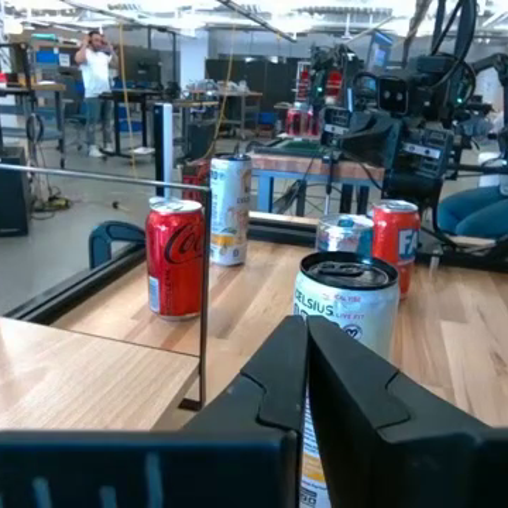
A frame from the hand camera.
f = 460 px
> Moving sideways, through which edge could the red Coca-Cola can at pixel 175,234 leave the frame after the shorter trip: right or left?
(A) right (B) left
(B)
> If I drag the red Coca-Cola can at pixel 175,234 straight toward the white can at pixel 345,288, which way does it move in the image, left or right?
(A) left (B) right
(B)
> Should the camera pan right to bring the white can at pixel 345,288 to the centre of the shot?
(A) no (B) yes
(B)
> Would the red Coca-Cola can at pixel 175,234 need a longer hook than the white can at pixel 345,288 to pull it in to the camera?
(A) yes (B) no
(A)
